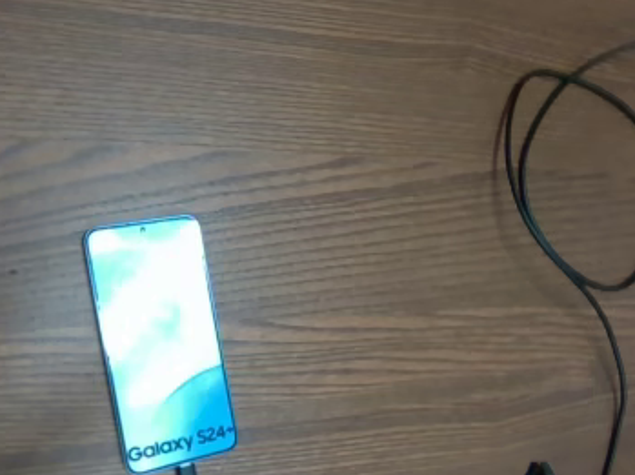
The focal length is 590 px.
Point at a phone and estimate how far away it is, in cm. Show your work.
Location: (148, 255)
Opposite edges: (139, 222), (182, 462)
Size in the image = sqrt((182 - 139)^2 + (462 - 222)^2) = 244 px
Actual size ≈ 15.6 cm
Distance from the camera = focal length * actual size / size in the image = 590 * 15.6 / 244 = 37.7 cm
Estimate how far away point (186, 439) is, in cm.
38.0
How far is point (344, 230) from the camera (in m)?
0.442
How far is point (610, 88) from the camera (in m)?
0.550
